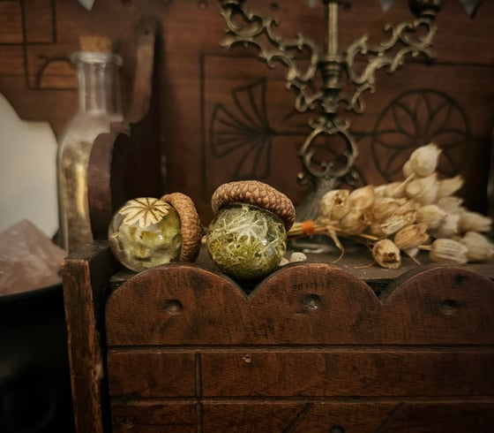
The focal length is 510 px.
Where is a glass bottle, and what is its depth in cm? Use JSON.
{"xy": [82, 140], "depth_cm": 25.2}
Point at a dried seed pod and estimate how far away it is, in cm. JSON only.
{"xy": [448, 251], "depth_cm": 20.6}
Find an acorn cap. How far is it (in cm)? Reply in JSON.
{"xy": [255, 199], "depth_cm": 18.1}
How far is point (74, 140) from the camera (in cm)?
25.2
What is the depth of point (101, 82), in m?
0.27
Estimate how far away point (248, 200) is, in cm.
18.2
